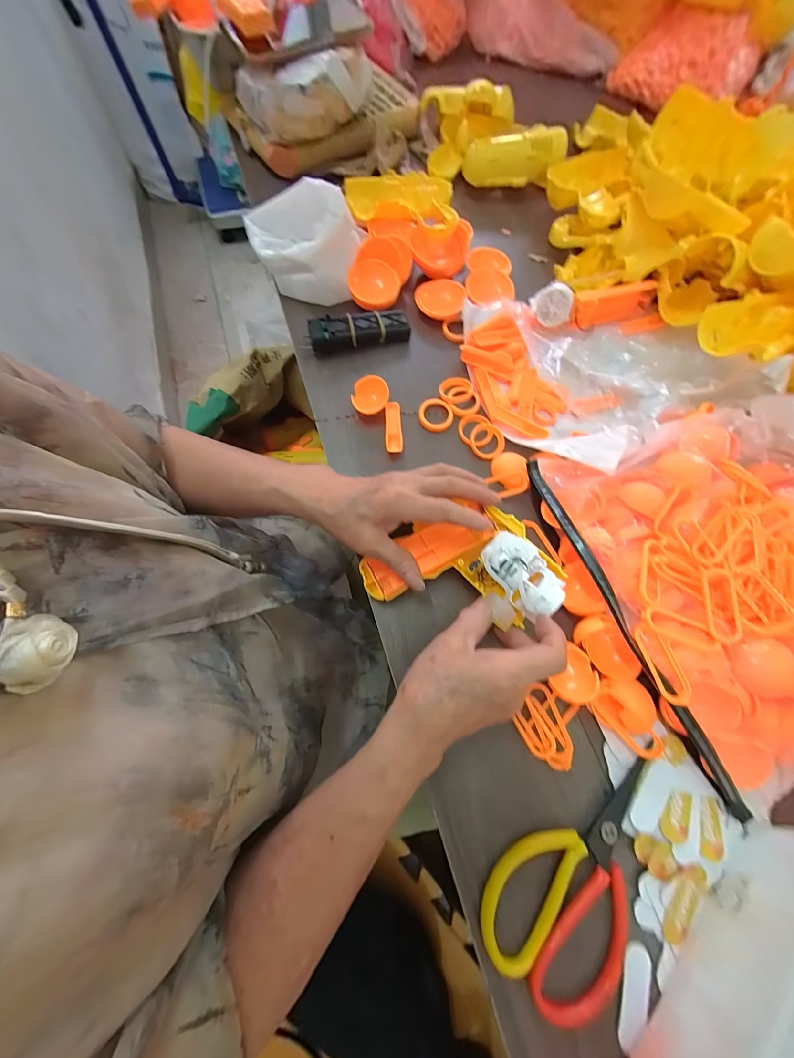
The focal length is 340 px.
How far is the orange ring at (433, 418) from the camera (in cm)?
35.3
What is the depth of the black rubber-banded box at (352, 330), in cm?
37.5
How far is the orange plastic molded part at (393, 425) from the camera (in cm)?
34.6
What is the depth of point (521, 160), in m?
0.45
